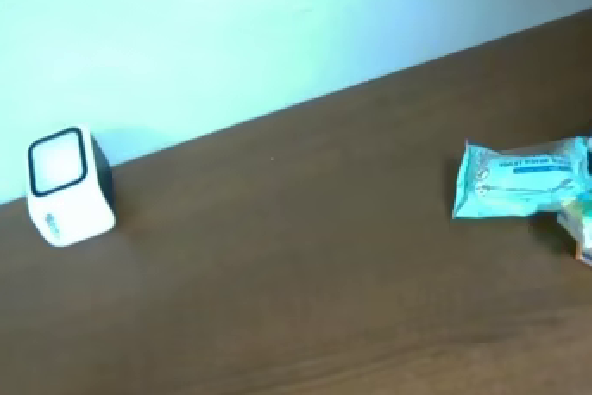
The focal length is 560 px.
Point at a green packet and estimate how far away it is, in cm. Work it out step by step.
Pixel: (516, 181)
Edge pixels: (522, 149), (525, 215)
Size in the image = sqrt((525 - 522)^2 + (215 - 149)^2) = 66 px
Real size ≈ 5.9 cm
Depth = focal length * real size / size in the image = 560 * 5.9 / 66 = 50.1 cm
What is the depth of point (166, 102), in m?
0.72
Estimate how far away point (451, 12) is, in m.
0.68
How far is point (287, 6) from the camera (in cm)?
65.5
